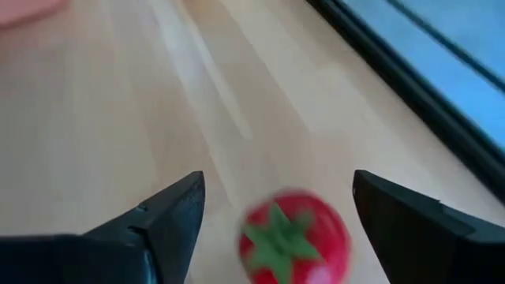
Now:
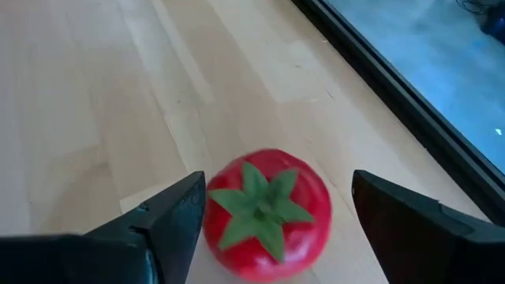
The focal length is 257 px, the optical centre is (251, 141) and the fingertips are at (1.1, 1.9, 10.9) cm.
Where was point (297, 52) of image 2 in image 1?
[330, 76]
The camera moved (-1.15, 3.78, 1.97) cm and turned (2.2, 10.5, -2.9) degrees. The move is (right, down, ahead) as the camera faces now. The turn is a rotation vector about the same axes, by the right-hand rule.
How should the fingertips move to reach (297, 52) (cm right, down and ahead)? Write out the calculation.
Match in image 1: (330, 76)
Lens distortion: small
Without the rotation = (330, 76) rotated by (-2.2, -10.5, 2.9) degrees = (283, 91)
Parallax in y = 91 - 52 = 39 px
Pixels from centre = 91 - 141 = -50 px
Depth = (focal length * move down - pixels from centre * move ahead) / parallax = (257 * 3.78 - (-50) * 1.97) / 39 = (971.46 - (-98.5)) / 39 = 1069.96 / 39 = 27.4 cm
Right of the camera = (x - centre x) * depth / focal length = (297 - 251) * 27.4 / 257 = 4.9 cm
Down from the camera = (y - centre y) * depth / focal length = (52 - 141) * 27.4 / 257 = -9.5 cm
From the fingertips = (right, down, depth) - fingertips = (4.9, -9.5, 27.4) - (1.1, 1.9, 10.9) = (3.8, -11.4, 16.5) cm
Between the fingers? no
